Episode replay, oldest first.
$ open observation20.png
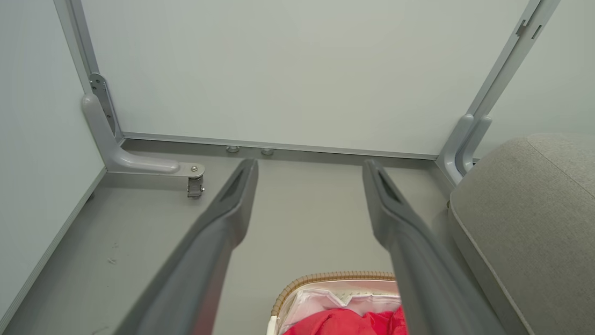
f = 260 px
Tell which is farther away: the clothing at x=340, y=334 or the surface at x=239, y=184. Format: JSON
{"value": "clothing at x=340, y=334"}
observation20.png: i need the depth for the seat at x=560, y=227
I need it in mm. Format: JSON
{"value_mm": 388}
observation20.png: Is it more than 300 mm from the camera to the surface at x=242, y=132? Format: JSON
{"value": true}
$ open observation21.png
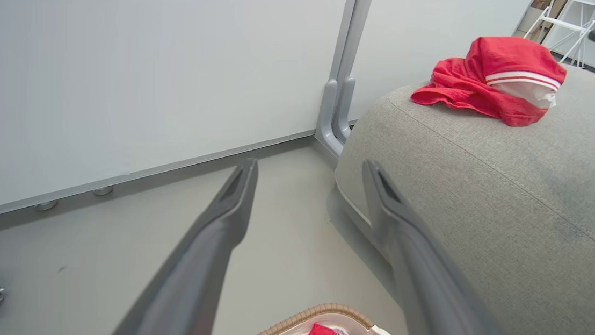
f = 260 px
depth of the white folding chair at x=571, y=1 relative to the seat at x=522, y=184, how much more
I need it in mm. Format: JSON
{"value_mm": 2034}
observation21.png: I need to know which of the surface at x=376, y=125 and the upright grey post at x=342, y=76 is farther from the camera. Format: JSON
{"value": "upright grey post at x=342, y=76"}
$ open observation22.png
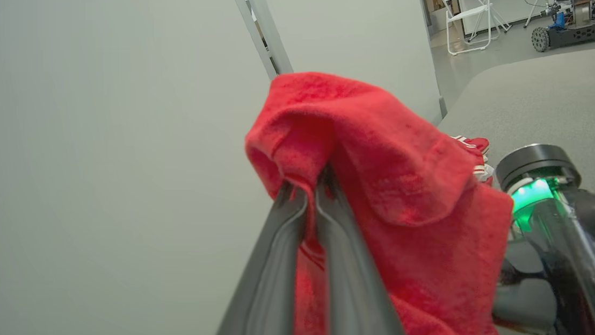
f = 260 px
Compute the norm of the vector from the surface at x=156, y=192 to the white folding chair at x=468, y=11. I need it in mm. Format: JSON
{"value_mm": 3853}
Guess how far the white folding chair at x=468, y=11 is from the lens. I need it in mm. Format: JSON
{"value_mm": 2917}
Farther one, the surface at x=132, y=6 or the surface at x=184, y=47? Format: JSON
{"value": "surface at x=184, y=47"}
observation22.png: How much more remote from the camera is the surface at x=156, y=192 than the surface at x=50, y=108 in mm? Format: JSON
{"value_mm": 115}
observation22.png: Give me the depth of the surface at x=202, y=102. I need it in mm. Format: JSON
{"value_mm": 551}
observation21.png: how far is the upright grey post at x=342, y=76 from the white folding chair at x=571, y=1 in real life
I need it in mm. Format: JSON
{"value_mm": 3445}
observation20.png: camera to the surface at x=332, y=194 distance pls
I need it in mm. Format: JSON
{"value_mm": 748}
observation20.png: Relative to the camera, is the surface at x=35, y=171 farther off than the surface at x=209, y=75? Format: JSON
{"value": false}
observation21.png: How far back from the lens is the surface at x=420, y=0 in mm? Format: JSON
{"value_mm": 688}
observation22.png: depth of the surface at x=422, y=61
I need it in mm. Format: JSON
{"value_mm": 1231}
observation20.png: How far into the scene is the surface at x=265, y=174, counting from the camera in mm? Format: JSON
{"value_mm": 762}
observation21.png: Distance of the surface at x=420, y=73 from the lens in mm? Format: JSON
{"value_mm": 911}
